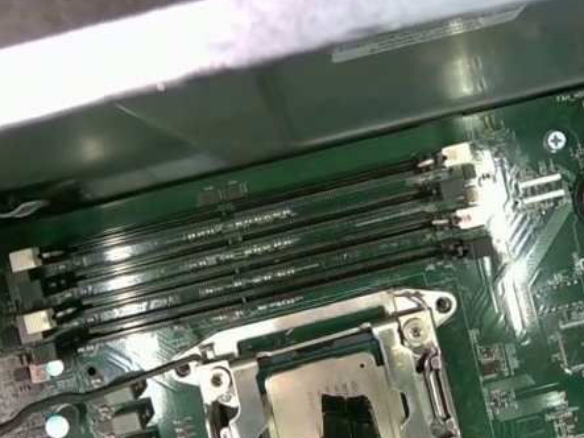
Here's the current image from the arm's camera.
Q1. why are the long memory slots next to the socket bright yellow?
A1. They aren't yellow, the slots are black with white and black end latches.

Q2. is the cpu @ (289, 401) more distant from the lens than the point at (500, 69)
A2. Yes

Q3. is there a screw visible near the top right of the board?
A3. yes

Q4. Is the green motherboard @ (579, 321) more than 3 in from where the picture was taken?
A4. Yes

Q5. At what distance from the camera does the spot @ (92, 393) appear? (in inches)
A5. Approximately 7.3 in

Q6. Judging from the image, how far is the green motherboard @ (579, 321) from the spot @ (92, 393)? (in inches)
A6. Approximately 6.8 in

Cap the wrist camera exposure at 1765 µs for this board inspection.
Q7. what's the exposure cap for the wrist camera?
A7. 1765 µs

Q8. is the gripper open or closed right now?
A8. looks closed, or nearly so

